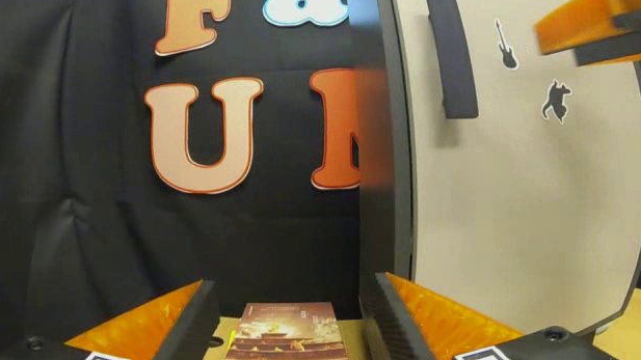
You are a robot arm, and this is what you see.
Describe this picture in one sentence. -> A gripper with orange and black fingers faces a pale door with a dark handle and small black stickers, beside a black cloth backdrop with colourful cut-out letters and a printed box or book below.
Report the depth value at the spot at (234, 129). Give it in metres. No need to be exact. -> That's 0.73 meters.
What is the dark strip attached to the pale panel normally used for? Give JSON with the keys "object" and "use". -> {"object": "handle", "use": "pulling the door open or pushing it shut"}
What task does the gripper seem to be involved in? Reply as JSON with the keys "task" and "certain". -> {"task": "opening or closing a cabinet-like door", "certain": false}
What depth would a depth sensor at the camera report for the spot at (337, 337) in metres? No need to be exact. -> The camera is 0.49 meters from the spot at (337, 337).
